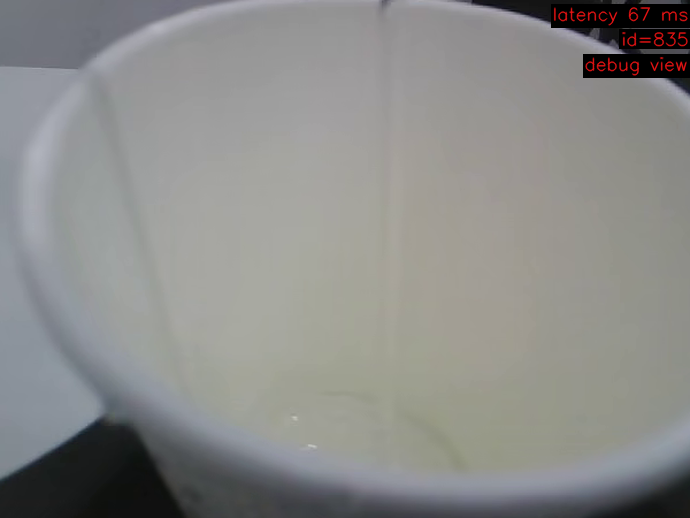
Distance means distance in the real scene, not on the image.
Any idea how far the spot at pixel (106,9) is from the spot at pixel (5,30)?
106 mm.
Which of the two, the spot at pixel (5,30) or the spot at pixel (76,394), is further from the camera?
The spot at pixel (5,30).
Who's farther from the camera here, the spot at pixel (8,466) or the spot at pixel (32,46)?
The spot at pixel (32,46).
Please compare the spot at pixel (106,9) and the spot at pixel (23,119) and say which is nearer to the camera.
The spot at pixel (23,119).
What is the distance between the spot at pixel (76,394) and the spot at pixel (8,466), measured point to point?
38 mm.
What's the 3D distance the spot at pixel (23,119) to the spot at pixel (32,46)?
186 mm.
